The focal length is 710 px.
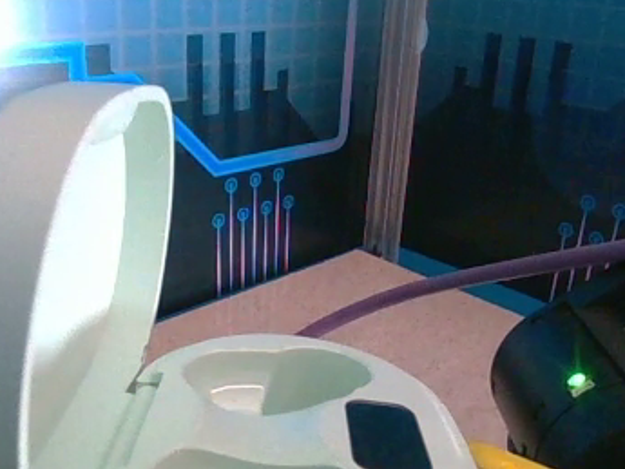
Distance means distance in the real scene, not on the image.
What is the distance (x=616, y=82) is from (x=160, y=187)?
764 mm

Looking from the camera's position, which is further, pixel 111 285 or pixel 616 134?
pixel 616 134

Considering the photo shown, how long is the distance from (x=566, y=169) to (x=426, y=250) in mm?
236

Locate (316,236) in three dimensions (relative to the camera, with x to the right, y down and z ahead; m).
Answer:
(0.004, 0.002, 0.942)

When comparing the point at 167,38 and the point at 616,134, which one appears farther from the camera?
the point at 616,134

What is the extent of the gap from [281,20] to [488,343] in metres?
0.420

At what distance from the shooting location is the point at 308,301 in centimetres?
82.4

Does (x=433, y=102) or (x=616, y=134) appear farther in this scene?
(x=433, y=102)

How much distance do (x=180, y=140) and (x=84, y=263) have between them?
2.206 feet

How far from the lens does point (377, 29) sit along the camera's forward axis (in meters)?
0.908

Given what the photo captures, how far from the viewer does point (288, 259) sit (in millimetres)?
916

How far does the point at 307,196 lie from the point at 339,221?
8.2 centimetres

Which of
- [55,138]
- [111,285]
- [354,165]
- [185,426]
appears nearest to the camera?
[55,138]

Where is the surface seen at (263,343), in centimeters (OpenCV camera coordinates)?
(-0.7, 1.5, 9.7)

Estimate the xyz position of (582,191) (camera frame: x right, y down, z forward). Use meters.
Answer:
(0.305, -0.049, 0.812)

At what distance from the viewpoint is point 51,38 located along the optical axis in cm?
60.8

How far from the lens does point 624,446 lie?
18.5cm

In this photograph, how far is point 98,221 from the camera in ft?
0.291

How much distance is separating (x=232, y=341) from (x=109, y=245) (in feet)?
0.069

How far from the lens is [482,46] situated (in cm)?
85.8

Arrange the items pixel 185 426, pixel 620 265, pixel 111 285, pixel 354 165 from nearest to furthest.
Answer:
pixel 185 426 < pixel 111 285 < pixel 620 265 < pixel 354 165

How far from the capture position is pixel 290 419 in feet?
0.257

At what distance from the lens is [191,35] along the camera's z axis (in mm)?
712
